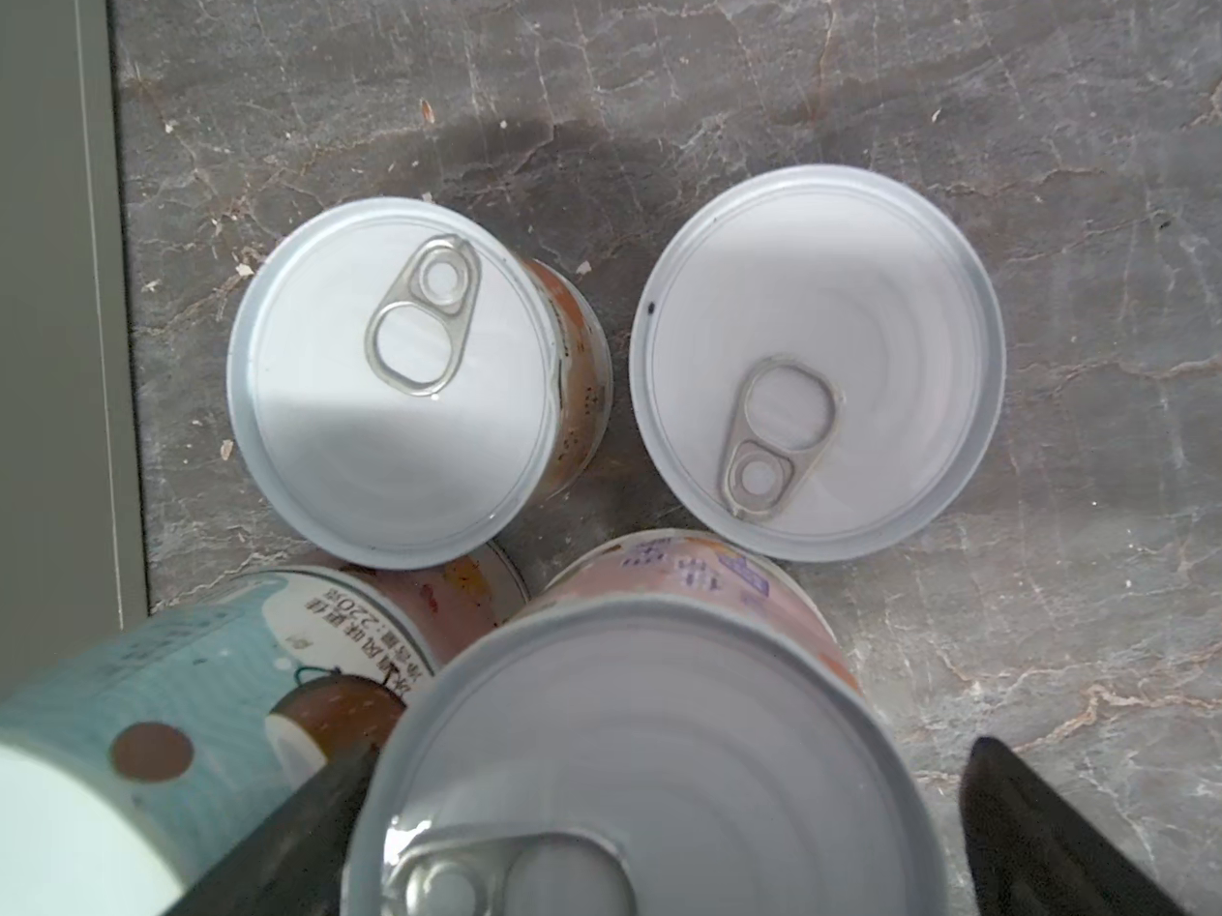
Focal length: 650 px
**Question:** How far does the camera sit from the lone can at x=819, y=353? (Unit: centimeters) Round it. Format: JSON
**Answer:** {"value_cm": 13}

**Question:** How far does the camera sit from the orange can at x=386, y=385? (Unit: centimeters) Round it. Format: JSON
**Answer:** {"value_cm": 14}

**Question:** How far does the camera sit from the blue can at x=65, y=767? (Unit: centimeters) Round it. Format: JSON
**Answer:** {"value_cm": 8}

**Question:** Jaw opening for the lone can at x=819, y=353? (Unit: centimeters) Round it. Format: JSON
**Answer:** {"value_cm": 8}

